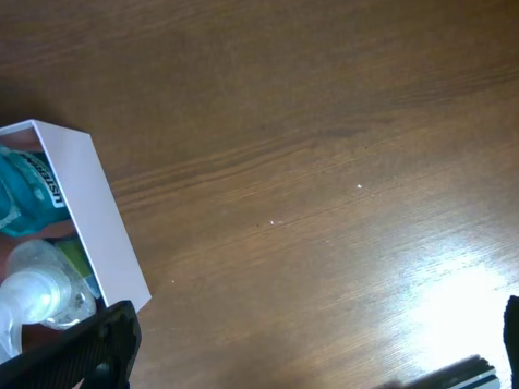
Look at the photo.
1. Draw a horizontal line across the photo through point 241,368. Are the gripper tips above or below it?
Above.
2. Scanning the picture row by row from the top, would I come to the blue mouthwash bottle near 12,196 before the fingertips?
Yes.
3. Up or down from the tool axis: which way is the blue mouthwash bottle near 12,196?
Down.
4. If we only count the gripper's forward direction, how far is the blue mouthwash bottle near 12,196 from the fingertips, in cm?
14.9cm.
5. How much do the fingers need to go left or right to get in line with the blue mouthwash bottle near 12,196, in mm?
209mm left.
